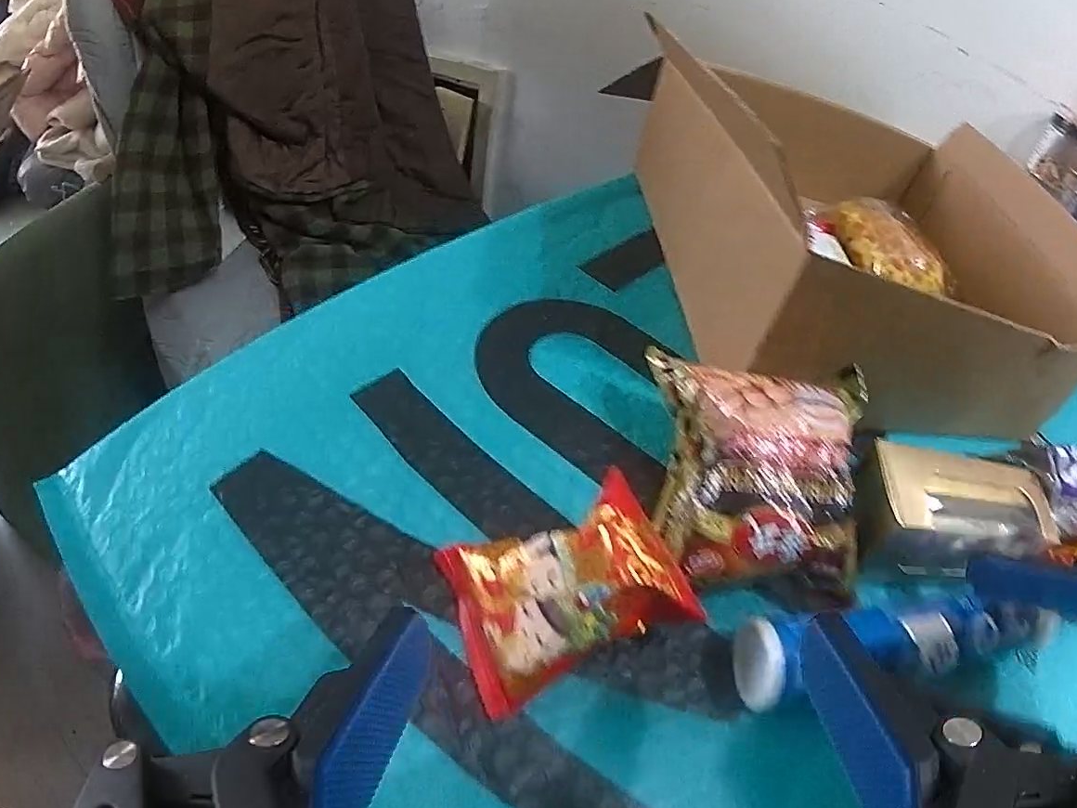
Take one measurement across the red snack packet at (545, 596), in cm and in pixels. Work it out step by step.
True size: about 6.4 cm
Edge pixels: (464, 637), (661, 539)
Apparent size = sqrt((661 - 464)^2 + (637 - 539)^2) = 220 px
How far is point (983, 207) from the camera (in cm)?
31.6
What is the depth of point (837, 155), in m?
0.361
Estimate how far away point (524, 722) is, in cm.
14.8
